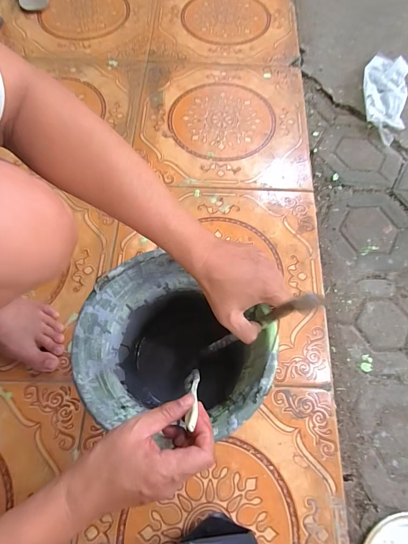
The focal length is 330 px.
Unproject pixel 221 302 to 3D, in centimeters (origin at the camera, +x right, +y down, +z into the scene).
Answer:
(2.4, 3.5, 36.7)

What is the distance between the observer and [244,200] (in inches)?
27.16

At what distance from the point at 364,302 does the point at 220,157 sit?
434 millimetres

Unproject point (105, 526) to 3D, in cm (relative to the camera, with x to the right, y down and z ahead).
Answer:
(-13.3, 36.0, 46.6)

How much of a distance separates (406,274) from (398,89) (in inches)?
20.17

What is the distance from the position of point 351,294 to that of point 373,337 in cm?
9.0

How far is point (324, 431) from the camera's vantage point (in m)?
0.499

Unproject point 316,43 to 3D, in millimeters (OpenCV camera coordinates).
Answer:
(328, -643, 929)

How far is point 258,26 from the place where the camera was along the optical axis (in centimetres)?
93.3

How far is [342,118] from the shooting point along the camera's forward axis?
0.815 meters

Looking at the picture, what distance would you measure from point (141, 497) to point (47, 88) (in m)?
0.363

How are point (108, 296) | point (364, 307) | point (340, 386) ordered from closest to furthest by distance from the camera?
point (108, 296), point (340, 386), point (364, 307)

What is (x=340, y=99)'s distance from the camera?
0.836m

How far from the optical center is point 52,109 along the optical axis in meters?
0.300

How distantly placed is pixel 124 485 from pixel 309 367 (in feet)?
1.175

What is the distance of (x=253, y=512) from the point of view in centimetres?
45.9

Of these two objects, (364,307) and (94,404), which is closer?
(94,404)

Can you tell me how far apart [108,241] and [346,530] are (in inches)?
24.32

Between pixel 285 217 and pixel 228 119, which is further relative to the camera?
pixel 228 119

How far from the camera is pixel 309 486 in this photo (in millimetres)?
468

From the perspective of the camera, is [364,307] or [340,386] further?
[364,307]

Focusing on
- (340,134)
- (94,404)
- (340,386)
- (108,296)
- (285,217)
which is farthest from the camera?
(340,134)

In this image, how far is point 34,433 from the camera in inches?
20.44
